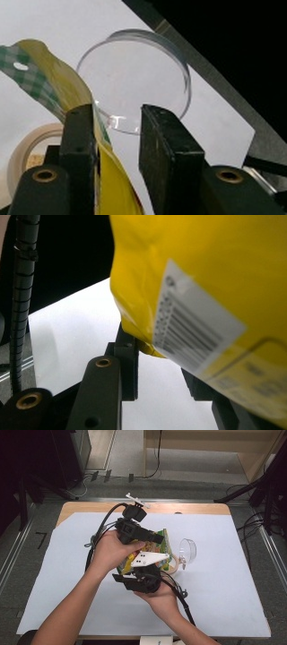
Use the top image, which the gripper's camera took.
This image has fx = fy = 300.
**How far back from the lens is the point at (158, 158)? Give it in centimeters. No need to be exact. Answer in JSON.**
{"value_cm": 9}

**Estimate depth: the point at (39, 141). Give it in centimeters. No need to be exact. Answer in JSON.**
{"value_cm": 21}

**In terms of distance from the camera, does the point at (179, 177) exceed the point at (109, 28)? Answer in JSON.**
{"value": false}

**Between the point at (205, 99) and the point at (190, 141), which is nearer the lens? Answer in JSON.**
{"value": "point at (190, 141)"}

